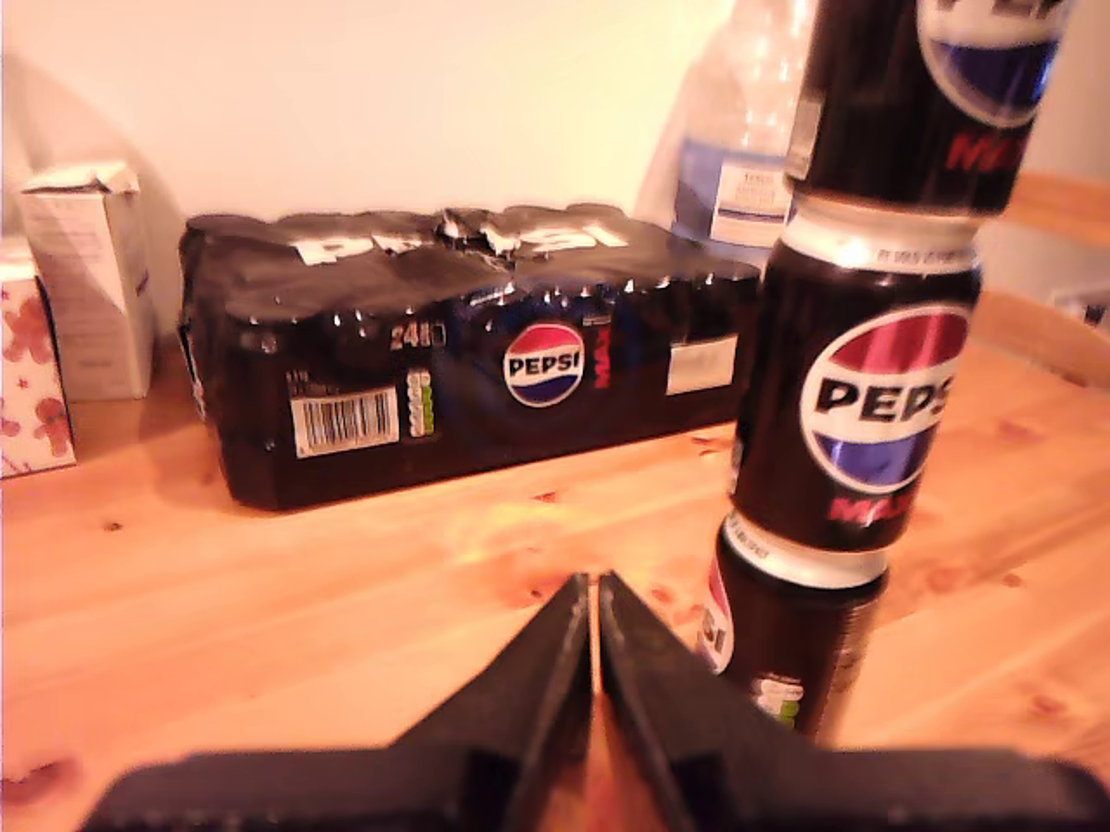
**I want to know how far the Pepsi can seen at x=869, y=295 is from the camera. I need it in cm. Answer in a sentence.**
I'd estimate 22.7 centimeters.

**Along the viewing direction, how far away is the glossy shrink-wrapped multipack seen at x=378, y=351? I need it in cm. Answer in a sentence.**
Its depth is about 45.8 centimeters.

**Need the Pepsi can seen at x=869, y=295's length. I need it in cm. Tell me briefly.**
Somewhere around 11.2 centimeters.

